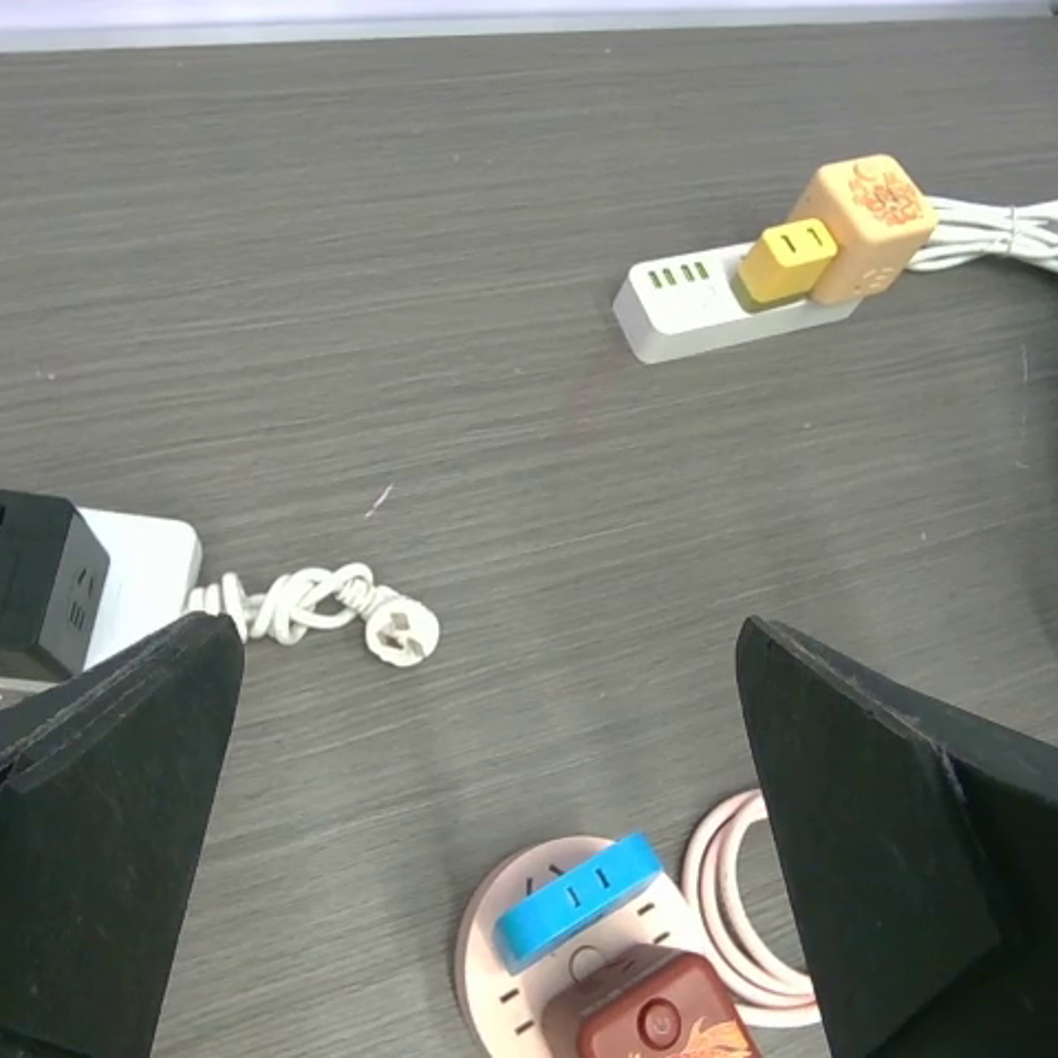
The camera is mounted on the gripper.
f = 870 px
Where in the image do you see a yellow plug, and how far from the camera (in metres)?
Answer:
(792, 261), 0.457 m
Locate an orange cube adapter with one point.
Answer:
(860, 217)
